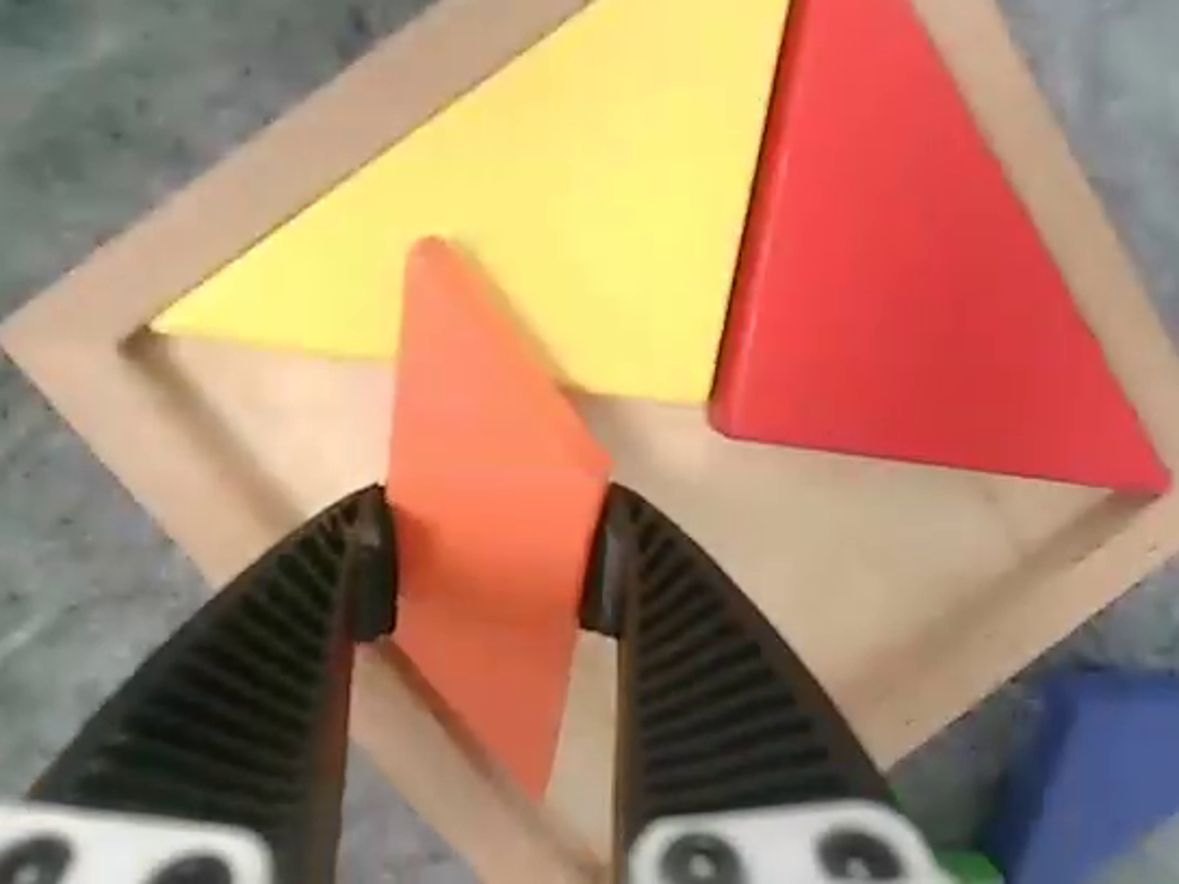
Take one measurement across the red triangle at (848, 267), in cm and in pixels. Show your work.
True size ≈ 4.2 cm
Edges: (724, 336), (1005, 182)
Size in the image = √((1005 - 724)² + (336 - 182)²) = 320 px
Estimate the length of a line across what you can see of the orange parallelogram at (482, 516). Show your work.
True size ≈ 2.4 cm
Edges: (393, 508), (593, 526)
Size in the image = √((593 - 393)² + (526 - 508)²) = 201 px
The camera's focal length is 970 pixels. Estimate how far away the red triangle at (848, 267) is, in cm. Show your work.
Depth = focal length × true size / size in the image = 970 × 4.2 / 320 = 12.7 cm
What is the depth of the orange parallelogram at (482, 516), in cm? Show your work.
Depth = focal length × true size / size in the image = 970 × 2.4 / 201 = 11.6 cm
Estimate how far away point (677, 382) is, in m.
0.125
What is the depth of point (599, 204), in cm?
12.0
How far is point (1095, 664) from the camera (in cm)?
15.4
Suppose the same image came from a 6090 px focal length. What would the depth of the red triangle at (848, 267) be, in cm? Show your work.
Depth = focal length × true size / size in the image = 6090 × 4.2 / 320 = 79.9 cm
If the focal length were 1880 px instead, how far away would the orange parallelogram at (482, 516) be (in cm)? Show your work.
Depth = focal length × true size / size in the image = 1880 × 2.4 / 201 = 22.4 cm
